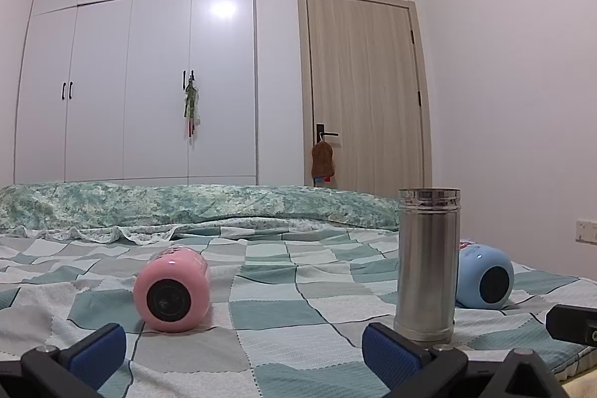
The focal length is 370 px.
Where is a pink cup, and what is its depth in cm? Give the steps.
Position in the image: (173, 293)
Endpoints: (133, 289), (209, 289)
Span in the image = 209 − 133 = 76 px
Actual span ≈ 7.8 cm
Distance = focal length × actual span / span in the image = 370 × 7.8 / 76 = 38.0 cm
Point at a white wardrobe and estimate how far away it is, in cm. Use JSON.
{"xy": [138, 67], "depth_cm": 220.0}
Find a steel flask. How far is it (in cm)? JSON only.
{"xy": [426, 265], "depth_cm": 30.2}
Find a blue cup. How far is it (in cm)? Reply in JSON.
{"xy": [486, 281], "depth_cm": 36.5}
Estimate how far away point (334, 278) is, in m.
0.592
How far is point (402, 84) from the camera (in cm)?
226.9
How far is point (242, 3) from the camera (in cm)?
217.5
